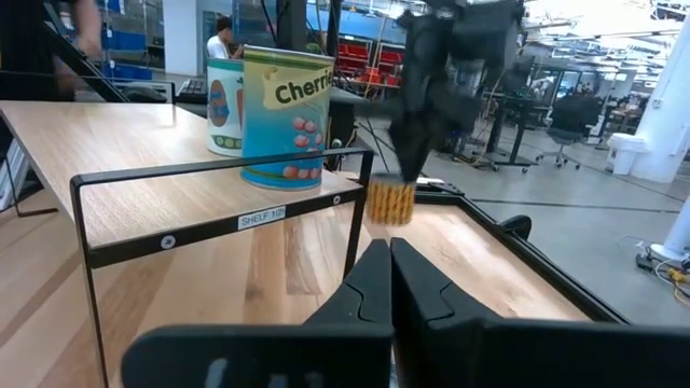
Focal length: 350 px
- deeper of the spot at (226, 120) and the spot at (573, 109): the spot at (573, 109)
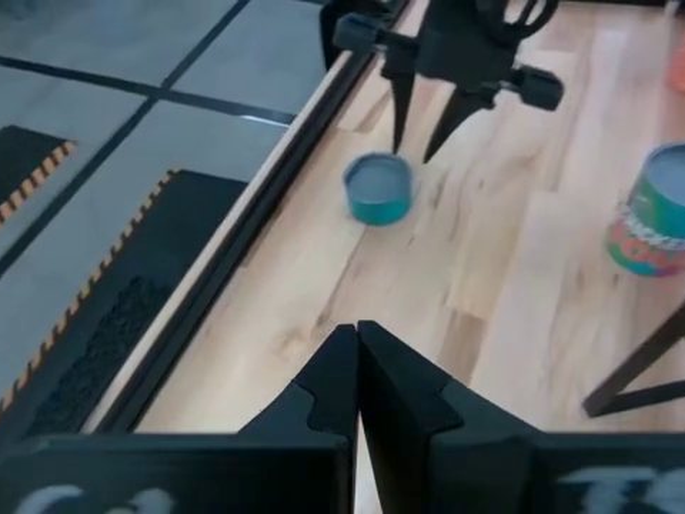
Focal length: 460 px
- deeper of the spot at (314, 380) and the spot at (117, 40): the spot at (117, 40)
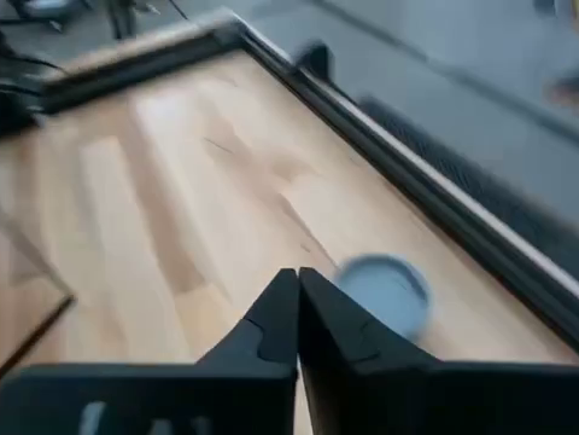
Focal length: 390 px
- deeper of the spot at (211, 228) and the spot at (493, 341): the spot at (211, 228)
